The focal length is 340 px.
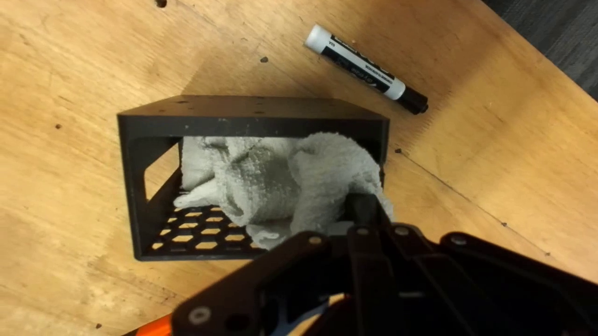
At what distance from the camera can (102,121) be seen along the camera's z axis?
0.287 metres

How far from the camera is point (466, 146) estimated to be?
1.072 feet

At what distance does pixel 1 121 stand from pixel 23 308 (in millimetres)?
179

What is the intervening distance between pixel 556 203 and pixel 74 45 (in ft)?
1.537

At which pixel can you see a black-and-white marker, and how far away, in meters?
(366, 69), 0.280 meters

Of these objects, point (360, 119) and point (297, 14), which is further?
point (297, 14)

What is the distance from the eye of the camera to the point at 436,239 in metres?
0.352

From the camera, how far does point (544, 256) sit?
37.1 centimetres

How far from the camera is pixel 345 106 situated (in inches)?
9.60

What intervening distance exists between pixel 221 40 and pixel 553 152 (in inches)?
13.03

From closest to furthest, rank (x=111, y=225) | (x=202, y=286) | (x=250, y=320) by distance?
(x=250, y=320)
(x=111, y=225)
(x=202, y=286)

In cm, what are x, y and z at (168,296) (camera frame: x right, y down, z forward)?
(-13.0, 12.5, 33.8)

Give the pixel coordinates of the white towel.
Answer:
[261, 182]

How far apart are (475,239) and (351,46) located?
0.213m

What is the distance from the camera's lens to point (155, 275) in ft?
1.085

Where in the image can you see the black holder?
(261, 108)

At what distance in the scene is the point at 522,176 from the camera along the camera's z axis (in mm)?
342

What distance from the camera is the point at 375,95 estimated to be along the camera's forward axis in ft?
0.999

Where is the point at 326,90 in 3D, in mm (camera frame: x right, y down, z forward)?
(23, -70, 299)
